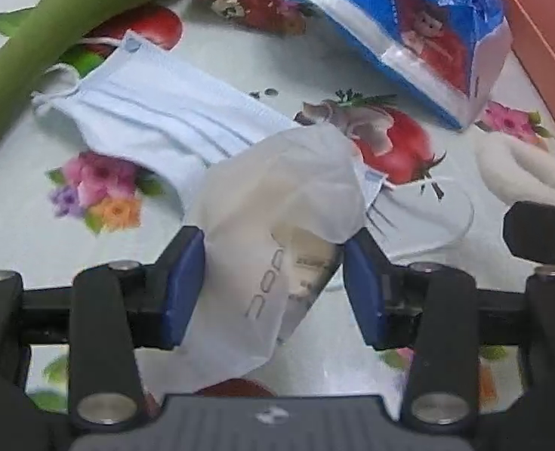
Question: What depth does the camera see point (111, 19) at?
Answer: 34.1 cm.

Question: Depth estimate for point (186, 12), please.
Answer: 35.8 cm.

Question: Tell me the distance between point (186, 12) and point (165, 174).
Answer: 14.5 cm.

Question: I want to know how far point (402, 284) is from the camera.
Answer: 11.5 cm.

Question: What distance separates point (399, 35) from the camera?
Answer: 30.9 cm.

Question: How far do you reckon point (111, 19) is from point (35, 170)?
Answer: 13.0 cm.

